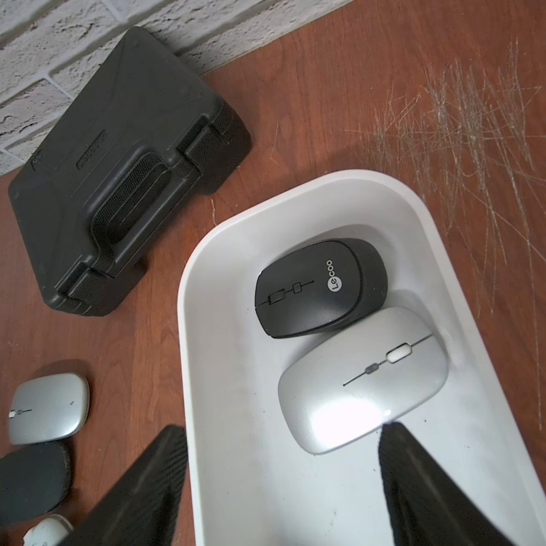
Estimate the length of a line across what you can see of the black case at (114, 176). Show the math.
Physical span: about 22.2 cm
Edge pixels: (34, 271), (199, 78)
Span in the image = sqrt((199 - 34)^2 + (271 - 78)^2) = 254 px
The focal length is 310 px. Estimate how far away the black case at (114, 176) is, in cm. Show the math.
Distance = focal length * physical span / span in the image = 310 * 22.2 / 254 = 27.1 cm
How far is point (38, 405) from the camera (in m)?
0.304
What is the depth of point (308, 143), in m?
0.279
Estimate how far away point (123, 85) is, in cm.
30.4
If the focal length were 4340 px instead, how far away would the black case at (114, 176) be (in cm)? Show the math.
Distance = focal length * physical span / span in the image = 4340 * 22.2 / 254 = 379.3 cm
